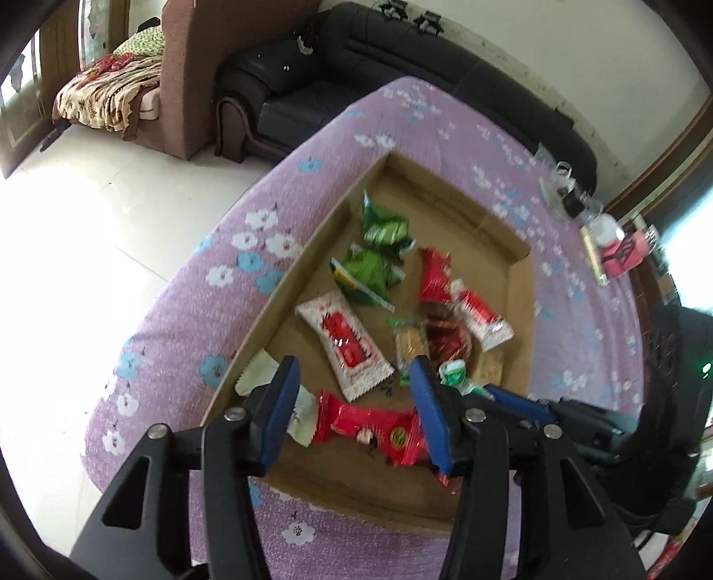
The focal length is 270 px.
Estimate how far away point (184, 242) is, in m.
0.924
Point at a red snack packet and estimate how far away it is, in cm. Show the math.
Location: (357, 361)
Endpoints: (317, 298), (372, 387)
Span in pixels = sqrt((372 - 317)^2 + (387 - 298)^2) = 105 px
True span: about 7.0 cm
Depth = focal length * true span / span in pixels = 270 * 7.0 / 105 = 18.0 cm
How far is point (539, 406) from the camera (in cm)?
13.6
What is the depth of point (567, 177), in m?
1.049
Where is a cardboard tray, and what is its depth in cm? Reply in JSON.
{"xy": [338, 474], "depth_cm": 14.8}
